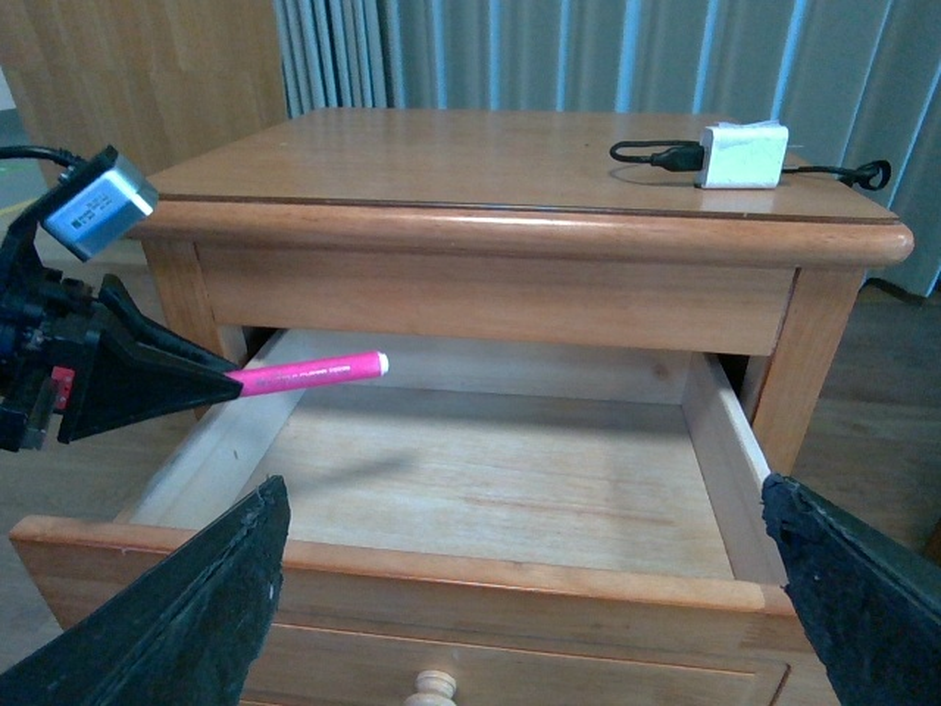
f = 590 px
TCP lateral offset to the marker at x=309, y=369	9.5cm left
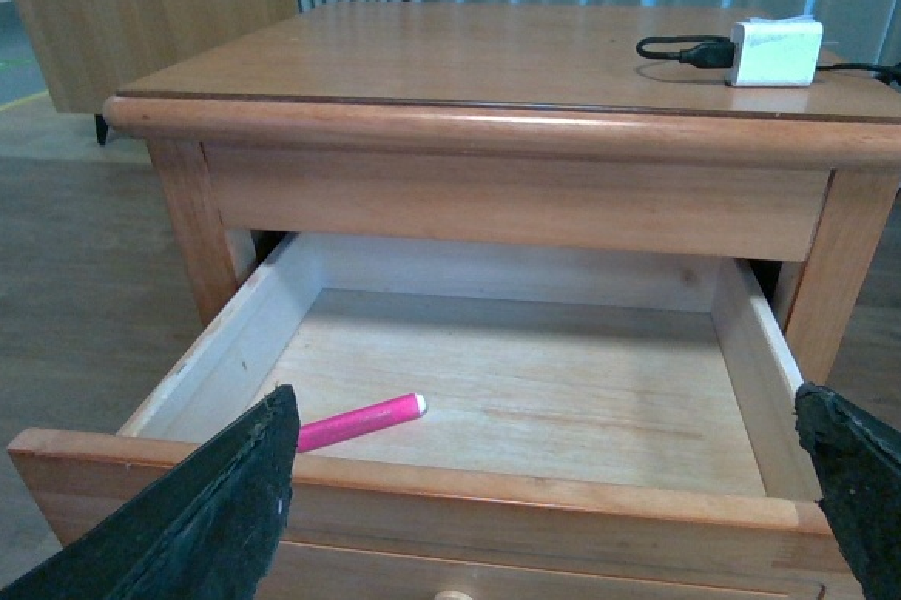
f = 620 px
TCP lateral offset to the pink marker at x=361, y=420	9.1cm left
